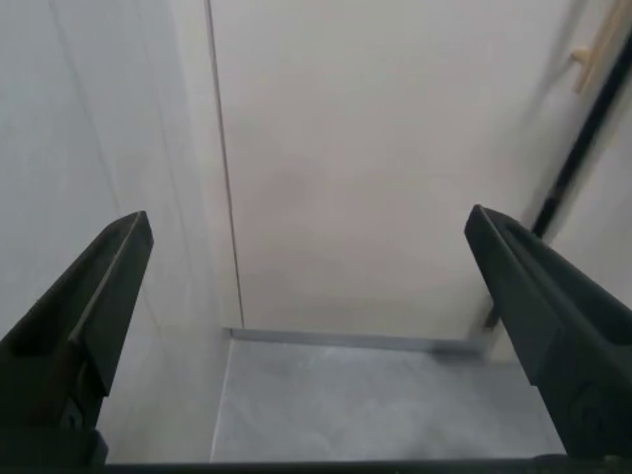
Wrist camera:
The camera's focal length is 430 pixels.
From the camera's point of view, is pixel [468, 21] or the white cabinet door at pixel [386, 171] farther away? white cabinet door at pixel [386, 171]
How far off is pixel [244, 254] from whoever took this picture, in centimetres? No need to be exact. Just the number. 62
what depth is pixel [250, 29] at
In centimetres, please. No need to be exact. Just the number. 40
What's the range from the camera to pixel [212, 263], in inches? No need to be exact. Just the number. 24
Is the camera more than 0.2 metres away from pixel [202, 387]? yes
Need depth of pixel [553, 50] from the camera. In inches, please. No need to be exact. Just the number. 17
